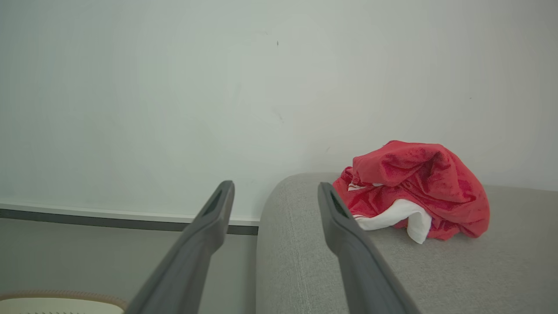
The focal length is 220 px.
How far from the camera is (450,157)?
0.241 meters

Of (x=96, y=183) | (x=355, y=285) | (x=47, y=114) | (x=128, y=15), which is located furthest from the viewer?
(x=96, y=183)

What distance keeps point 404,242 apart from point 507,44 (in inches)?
25.06

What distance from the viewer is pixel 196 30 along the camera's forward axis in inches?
17.95

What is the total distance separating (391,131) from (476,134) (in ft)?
0.932

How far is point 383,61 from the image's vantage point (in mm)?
509

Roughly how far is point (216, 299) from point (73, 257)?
435 millimetres

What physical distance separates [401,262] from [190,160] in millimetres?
551

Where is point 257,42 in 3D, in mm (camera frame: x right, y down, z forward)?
(-46, -299, 474)

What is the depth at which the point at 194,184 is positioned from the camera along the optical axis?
64.2 cm

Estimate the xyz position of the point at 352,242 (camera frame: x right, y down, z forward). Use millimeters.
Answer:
(26, 24, 74)

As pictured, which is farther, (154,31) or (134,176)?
(134,176)

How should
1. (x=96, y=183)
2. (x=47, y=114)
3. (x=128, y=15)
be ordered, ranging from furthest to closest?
1. (x=96, y=183)
2. (x=47, y=114)
3. (x=128, y=15)

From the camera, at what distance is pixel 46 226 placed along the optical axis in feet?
2.120

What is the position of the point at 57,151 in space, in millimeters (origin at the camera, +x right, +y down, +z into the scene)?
(-613, -61, 560)

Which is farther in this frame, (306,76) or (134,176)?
(134,176)

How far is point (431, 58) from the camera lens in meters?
0.509

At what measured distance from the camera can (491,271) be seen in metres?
0.250

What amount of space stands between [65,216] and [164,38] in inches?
25.71

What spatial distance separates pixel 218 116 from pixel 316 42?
0.297 meters

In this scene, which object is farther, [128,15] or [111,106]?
[111,106]

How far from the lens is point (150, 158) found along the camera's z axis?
1.938ft

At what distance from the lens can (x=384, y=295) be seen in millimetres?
56
